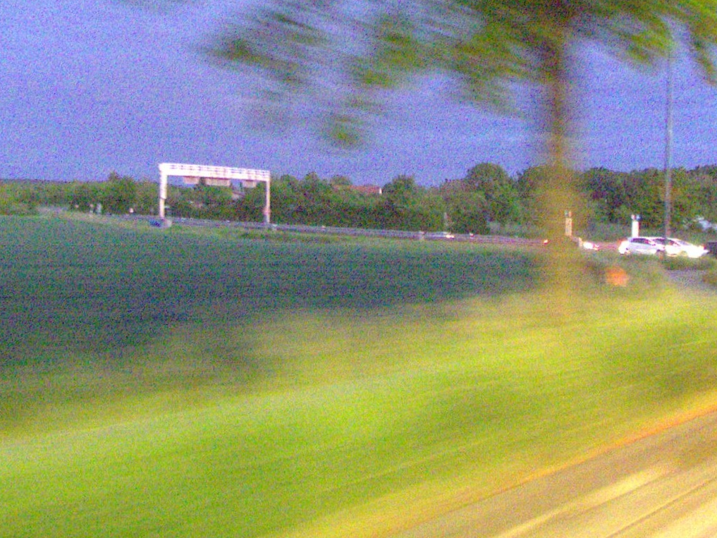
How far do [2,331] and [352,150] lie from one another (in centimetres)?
1039

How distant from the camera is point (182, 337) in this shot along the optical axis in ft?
49.4

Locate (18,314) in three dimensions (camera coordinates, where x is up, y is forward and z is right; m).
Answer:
(-1.13, 17.85, -8.90)

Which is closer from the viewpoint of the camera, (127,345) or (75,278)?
(127,345)

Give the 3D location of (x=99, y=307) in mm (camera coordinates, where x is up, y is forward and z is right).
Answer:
(-1024, 19068, -7215)

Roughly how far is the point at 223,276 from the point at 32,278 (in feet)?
24.9

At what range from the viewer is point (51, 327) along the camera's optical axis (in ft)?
51.8

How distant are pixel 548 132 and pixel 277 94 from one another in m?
3.44

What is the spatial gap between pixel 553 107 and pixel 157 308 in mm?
15211

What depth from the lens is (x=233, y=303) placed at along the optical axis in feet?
68.5

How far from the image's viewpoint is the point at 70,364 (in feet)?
40.2

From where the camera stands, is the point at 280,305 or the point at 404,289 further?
the point at 404,289

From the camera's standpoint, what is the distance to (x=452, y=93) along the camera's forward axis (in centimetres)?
797

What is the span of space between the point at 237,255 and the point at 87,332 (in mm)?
27251

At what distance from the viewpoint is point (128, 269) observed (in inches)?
1263

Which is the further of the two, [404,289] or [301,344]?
[404,289]

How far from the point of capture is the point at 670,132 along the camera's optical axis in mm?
40555

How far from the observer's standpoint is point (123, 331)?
51.0 feet

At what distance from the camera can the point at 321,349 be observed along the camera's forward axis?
1395cm

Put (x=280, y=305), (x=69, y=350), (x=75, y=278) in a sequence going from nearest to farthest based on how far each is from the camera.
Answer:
(x=69, y=350)
(x=280, y=305)
(x=75, y=278)

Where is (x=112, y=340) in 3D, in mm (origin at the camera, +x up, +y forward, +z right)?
(-1451, 14659, -5258)

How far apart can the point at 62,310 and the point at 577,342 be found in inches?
626

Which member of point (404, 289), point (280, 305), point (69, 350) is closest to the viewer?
point (69, 350)
